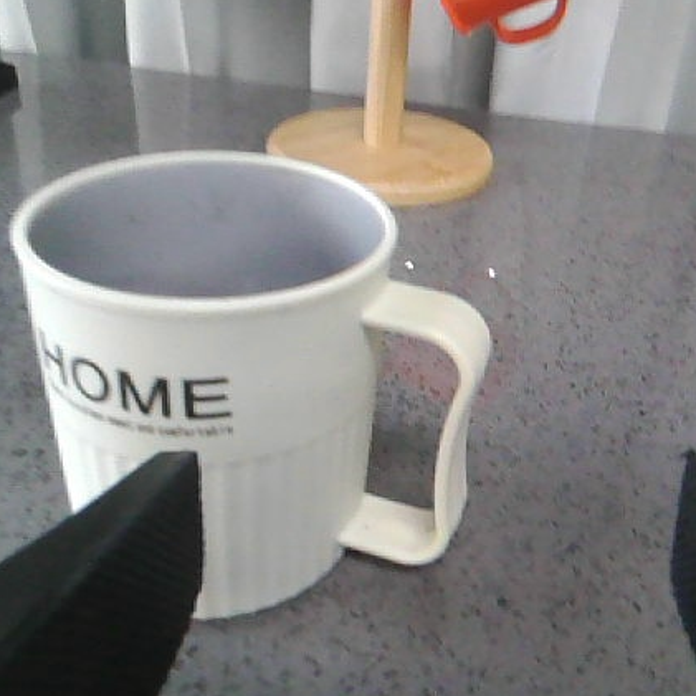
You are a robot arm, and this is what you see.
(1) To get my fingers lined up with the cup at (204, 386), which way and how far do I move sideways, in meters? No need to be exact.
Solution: left 0.05 m
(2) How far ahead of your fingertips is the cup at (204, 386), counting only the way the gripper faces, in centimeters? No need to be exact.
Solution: 5 cm
